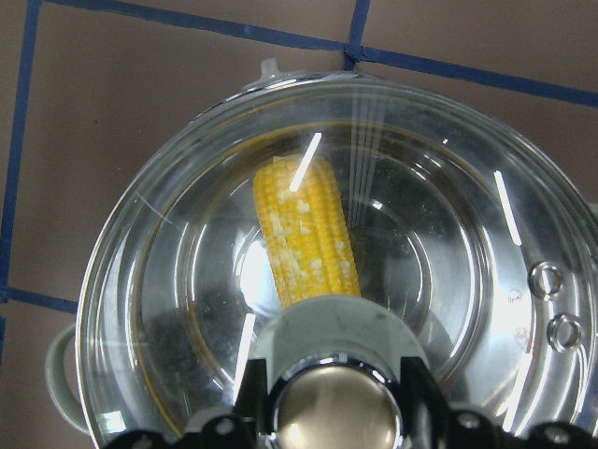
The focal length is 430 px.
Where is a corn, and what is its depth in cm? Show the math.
Location: (302, 222)
Edges: (264, 238), (343, 220)
Size in pixels = sqrt((343 - 264)^2 + (238 - 220)^2) = 81 px
True size ≈ 4.7 cm
Depth = focal length * true size / size in pixels = 430 * 4.7 / 81 = 25.0 cm
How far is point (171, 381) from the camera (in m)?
0.25
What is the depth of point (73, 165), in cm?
34.4
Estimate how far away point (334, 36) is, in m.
0.32
